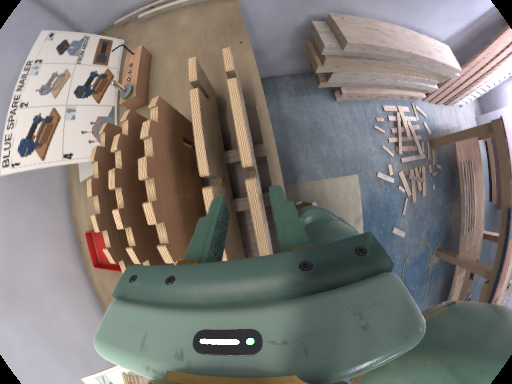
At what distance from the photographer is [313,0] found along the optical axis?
44.8cm

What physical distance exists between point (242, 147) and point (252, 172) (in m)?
0.060

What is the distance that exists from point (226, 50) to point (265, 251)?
0.264 meters

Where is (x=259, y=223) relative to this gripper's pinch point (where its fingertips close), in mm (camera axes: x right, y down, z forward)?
(10, 27, 45)

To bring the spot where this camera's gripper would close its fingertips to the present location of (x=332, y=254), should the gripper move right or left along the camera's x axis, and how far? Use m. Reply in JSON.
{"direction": "right", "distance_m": 0.033}

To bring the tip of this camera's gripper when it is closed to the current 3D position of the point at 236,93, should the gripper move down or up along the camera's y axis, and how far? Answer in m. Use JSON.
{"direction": "up", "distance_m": 0.125}

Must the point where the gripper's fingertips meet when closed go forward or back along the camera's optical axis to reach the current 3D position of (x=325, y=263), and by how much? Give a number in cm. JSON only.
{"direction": "back", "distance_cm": 9.8}

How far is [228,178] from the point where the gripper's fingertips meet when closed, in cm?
15.8

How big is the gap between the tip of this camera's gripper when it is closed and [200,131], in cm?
10.8

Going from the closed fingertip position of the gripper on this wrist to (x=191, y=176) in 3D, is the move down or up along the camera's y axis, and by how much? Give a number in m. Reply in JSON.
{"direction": "up", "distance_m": 0.032}

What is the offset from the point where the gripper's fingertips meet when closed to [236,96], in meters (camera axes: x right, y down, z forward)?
(-0.017, -0.121, 0.043)

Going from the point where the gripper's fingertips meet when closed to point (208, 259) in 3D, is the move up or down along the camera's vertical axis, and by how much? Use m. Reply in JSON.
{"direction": "down", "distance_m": 0.027}

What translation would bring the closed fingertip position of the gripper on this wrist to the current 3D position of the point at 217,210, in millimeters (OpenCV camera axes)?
(-21, 5, -24)

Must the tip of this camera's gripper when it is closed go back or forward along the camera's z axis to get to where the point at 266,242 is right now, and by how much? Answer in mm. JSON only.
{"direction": "forward", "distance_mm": 45}

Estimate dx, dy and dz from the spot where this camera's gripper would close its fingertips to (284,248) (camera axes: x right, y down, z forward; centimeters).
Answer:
(2.0, 1.9, -6.9)

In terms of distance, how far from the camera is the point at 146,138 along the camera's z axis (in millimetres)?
168

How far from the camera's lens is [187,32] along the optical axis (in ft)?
1.040

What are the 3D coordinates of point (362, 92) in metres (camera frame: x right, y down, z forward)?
(0.717, -0.670, 0.957)

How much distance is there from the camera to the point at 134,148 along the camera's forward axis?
0.659 feet
